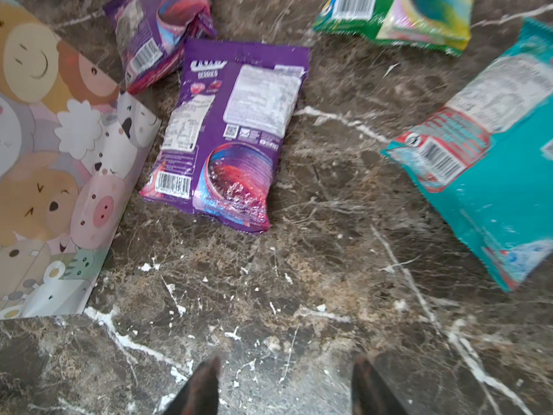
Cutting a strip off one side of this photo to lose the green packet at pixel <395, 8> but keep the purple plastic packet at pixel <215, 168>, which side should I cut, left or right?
Right

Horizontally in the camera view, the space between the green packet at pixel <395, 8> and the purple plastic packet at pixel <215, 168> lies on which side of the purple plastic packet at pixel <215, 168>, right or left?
Right

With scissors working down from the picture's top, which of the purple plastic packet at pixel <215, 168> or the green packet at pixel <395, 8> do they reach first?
The green packet

